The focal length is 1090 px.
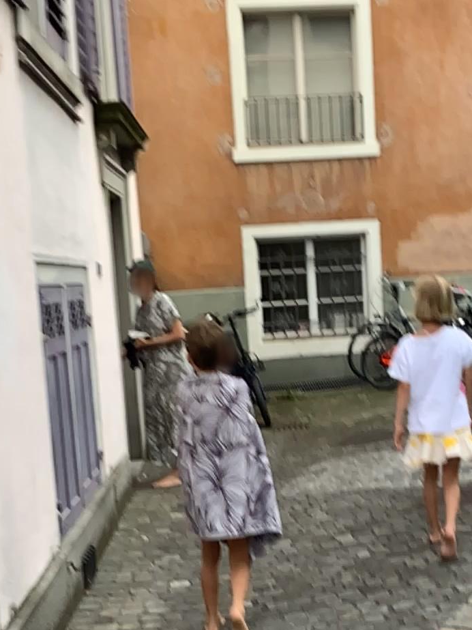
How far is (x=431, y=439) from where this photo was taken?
4891mm

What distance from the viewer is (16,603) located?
385 centimetres

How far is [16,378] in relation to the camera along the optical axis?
419 centimetres

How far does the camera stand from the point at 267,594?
15.3 feet

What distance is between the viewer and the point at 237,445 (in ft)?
13.2

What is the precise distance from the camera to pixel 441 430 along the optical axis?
16.1 ft
